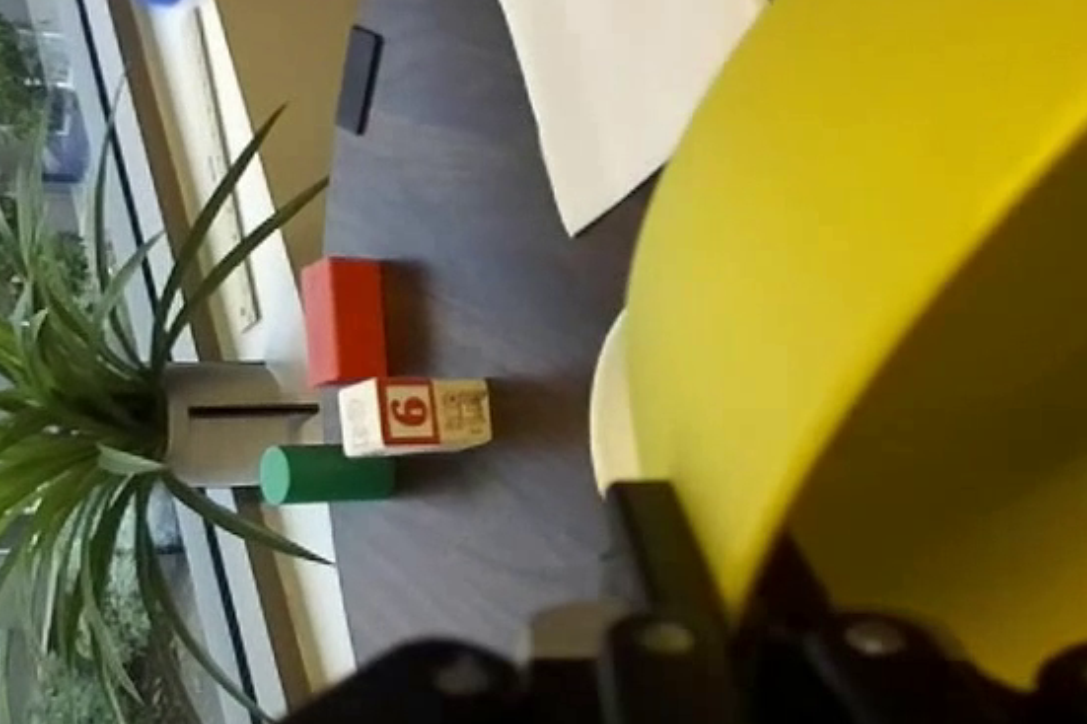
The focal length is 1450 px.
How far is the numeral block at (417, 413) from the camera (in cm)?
64.7
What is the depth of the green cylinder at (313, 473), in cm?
69.2
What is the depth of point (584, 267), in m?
0.59
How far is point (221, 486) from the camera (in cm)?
113.0
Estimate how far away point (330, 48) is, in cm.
129.0
